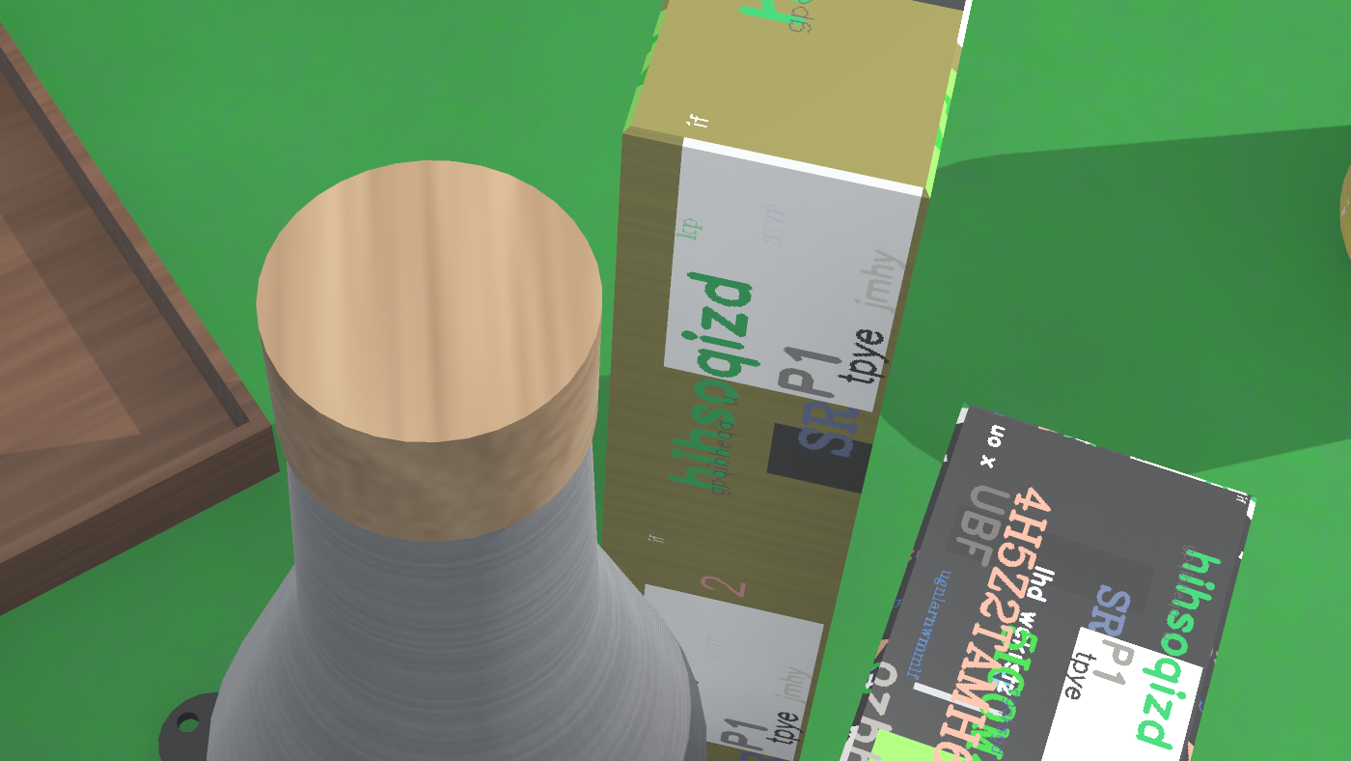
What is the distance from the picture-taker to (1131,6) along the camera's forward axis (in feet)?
1.77

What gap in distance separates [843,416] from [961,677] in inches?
2.75

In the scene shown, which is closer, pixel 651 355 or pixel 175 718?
pixel 651 355

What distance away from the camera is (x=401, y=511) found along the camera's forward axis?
0.669ft

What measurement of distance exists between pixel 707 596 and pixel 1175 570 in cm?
11.9

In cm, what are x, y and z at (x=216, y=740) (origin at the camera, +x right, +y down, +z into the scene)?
(-5.4, 4.2, 27.3)

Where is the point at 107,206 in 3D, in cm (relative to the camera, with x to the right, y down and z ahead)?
(-11.5, -3.5, 47.1)

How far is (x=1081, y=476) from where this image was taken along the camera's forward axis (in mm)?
276

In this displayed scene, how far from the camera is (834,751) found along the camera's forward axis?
1.417 ft

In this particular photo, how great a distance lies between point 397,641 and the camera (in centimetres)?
22.5

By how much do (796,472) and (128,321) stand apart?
18.7 centimetres

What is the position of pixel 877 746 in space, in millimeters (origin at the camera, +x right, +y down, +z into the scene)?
(22, 40, 256)

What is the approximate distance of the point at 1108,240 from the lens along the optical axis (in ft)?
1.64

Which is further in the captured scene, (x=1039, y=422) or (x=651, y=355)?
(x=1039, y=422)

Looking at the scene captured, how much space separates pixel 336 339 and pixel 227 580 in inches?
10.06

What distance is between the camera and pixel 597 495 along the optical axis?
0.46 meters

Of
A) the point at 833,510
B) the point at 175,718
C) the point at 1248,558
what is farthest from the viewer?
the point at 1248,558

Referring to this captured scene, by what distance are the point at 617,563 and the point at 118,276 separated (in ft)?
0.51

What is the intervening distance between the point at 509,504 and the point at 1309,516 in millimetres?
295

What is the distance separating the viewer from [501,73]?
0.52 metres

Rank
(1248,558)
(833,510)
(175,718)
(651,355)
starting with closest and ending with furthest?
(651,355)
(833,510)
(175,718)
(1248,558)

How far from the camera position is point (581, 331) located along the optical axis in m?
0.20
